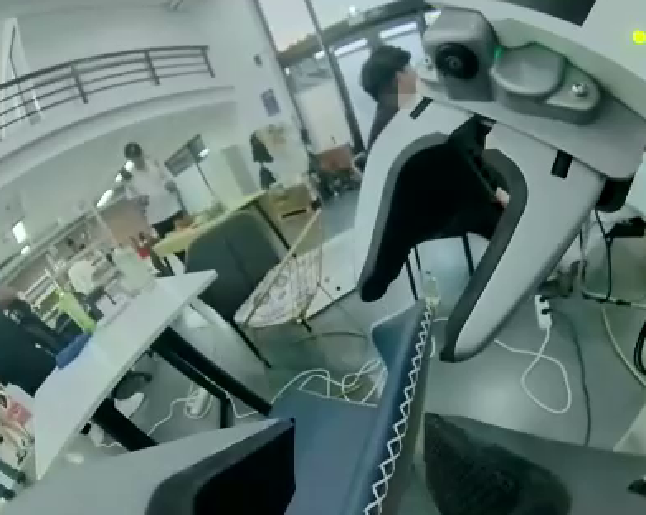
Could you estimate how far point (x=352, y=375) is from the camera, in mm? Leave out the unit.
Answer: 1096
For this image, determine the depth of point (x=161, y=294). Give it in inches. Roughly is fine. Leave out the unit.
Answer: 31
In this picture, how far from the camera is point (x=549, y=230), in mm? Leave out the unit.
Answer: 86
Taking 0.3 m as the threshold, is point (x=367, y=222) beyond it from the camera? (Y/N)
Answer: N.
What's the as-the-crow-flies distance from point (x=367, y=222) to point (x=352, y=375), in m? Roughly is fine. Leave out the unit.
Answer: 1.12
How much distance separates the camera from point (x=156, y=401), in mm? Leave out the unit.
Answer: 1504
